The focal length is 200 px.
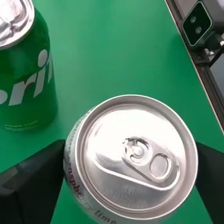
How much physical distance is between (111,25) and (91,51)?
5.5 centimetres

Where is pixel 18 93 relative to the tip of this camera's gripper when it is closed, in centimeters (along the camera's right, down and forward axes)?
(-6.6, -3.2, 1.4)

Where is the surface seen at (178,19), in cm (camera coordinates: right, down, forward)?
(10.1, -14.1, 30.8)

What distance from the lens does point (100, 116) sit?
92mm

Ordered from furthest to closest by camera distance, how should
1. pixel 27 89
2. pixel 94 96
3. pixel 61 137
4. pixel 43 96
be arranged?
pixel 94 96 → pixel 61 137 → pixel 43 96 → pixel 27 89

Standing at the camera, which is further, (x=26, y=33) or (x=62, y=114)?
(x=62, y=114)

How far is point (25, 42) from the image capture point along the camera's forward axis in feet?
0.338

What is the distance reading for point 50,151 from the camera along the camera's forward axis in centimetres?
8.7

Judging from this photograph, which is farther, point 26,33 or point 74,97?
point 74,97

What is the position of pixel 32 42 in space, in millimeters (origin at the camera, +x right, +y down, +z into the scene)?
(-43, -38, 107)

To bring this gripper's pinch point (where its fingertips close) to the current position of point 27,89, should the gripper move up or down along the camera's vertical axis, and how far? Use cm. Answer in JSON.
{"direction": "up", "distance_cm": 3.4}

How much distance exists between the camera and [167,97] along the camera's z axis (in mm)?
246

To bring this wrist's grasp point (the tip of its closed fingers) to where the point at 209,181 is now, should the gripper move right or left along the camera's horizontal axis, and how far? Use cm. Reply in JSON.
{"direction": "right", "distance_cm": 3.3}

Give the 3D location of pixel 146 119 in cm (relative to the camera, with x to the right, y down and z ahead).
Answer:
(1.6, 0.4, 9.5)

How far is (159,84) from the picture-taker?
0.830 feet

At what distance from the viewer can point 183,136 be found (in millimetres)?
95

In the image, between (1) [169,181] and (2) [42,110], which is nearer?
(1) [169,181]

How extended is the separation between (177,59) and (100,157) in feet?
0.754

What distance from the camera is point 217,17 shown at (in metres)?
0.244

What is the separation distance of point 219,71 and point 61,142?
505mm

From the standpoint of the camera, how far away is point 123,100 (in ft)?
0.316

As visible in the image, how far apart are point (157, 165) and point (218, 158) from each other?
0.025 metres

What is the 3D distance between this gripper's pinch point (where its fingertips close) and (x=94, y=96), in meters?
0.130

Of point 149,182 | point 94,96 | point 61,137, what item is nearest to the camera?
point 149,182

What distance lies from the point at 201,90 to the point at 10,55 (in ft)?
0.757

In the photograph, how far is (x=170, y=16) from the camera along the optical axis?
1.011 ft

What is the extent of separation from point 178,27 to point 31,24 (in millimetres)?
256
